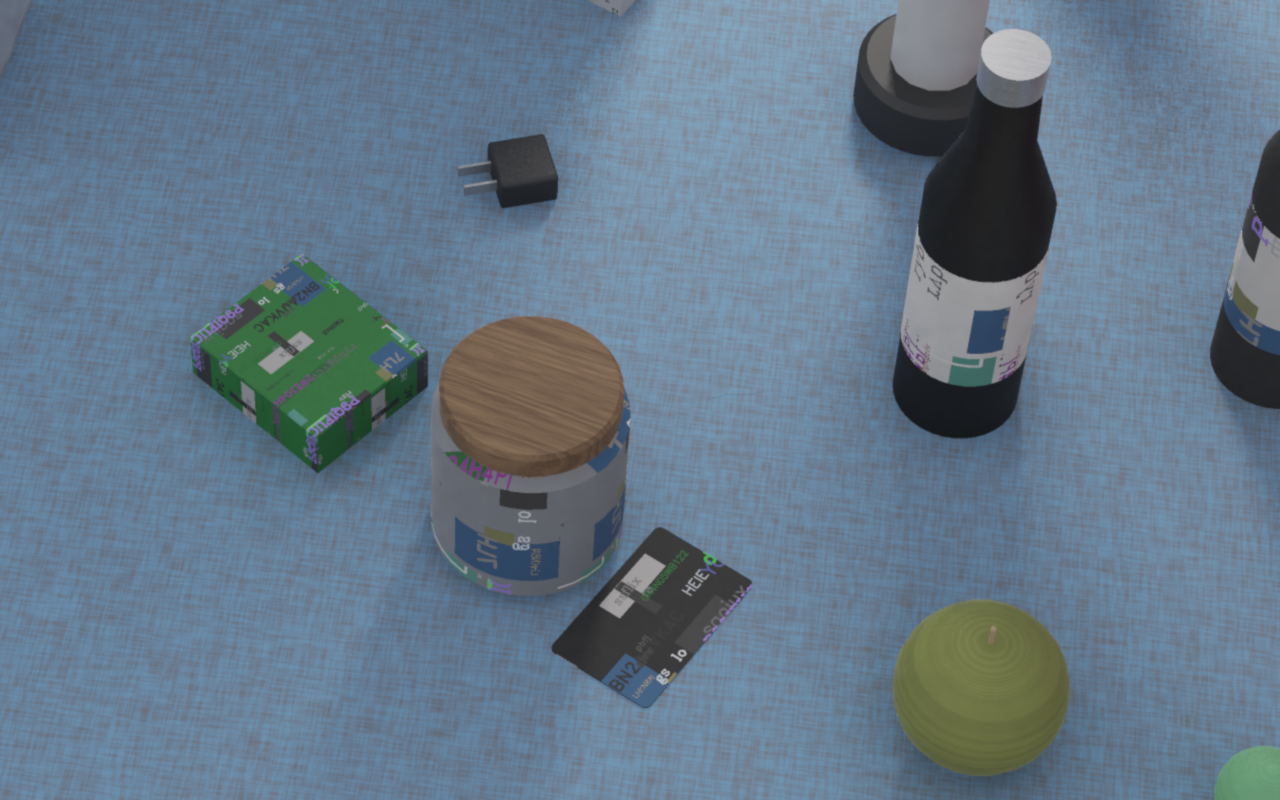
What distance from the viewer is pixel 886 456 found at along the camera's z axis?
5.581 ft

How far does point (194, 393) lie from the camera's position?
170.6 cm

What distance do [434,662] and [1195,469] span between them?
0.37 metres

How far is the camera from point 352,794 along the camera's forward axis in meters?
1.57

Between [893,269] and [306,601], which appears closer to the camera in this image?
[306,601]

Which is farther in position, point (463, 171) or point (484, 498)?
point (463, 171)

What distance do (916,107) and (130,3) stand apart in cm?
40.8

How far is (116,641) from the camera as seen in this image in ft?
5.31

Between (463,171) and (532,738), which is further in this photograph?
(463,171)

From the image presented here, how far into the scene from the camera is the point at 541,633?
1.63 meters

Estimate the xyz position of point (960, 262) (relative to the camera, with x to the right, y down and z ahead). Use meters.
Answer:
(0.143, -0.061, 1.613)

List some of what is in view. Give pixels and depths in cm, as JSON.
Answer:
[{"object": "card", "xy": [652, 617], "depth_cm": 163.8}, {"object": "box", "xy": [309, 362], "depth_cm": 168.4}]

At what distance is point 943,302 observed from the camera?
163.8 cm

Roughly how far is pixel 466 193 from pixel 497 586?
237 mm

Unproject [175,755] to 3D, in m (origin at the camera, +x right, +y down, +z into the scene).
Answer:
(-0.203, 0.155, 1.583)

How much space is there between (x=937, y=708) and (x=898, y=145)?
0.37 metres

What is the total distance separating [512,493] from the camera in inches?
62.01

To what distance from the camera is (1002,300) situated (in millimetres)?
1630
